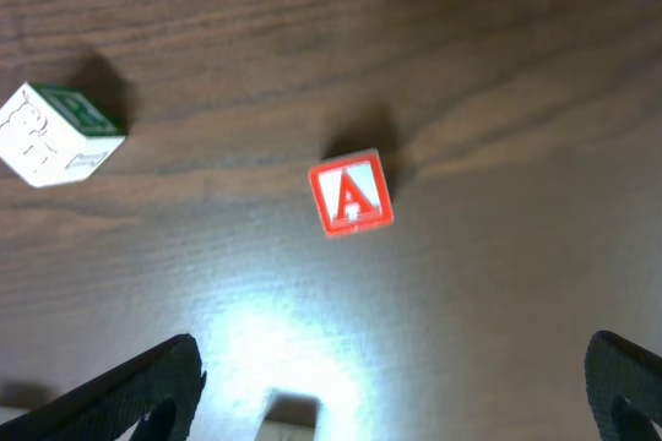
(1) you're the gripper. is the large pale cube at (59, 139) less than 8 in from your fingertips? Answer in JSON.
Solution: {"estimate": true}
